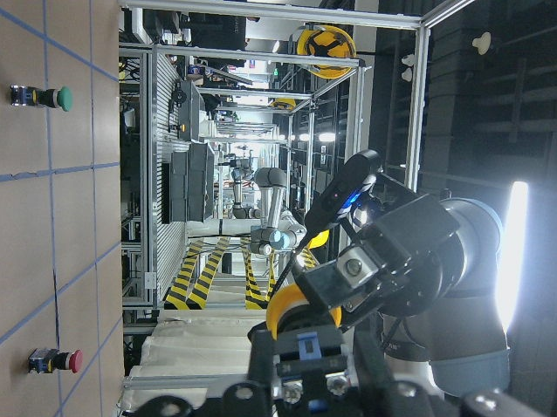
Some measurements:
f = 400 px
Input: What is the depth value of point (x=430, y=222) in cm? Just the number.
Output: 22.7
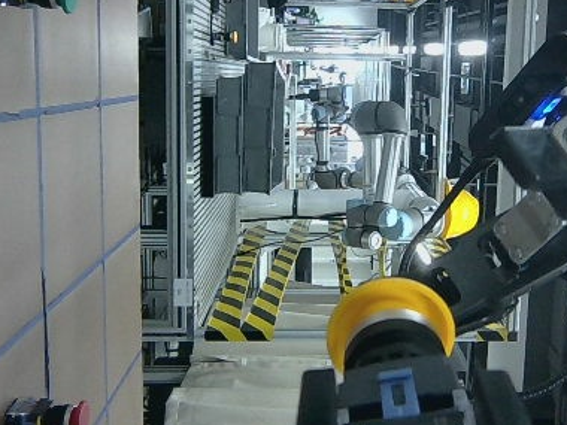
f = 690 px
Input: What is the depth value of point (x=115, y=46) in cm? Just the number.
Output: 113.0
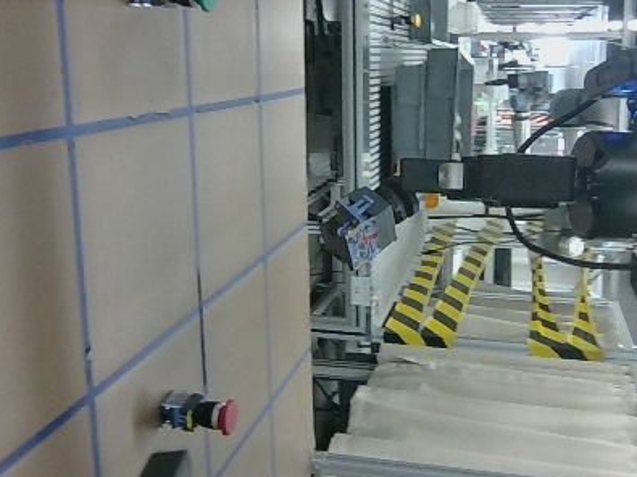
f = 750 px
Input: What is the depth value of point (x=233, y=458) in cm? Just the number.
Output: 108.7
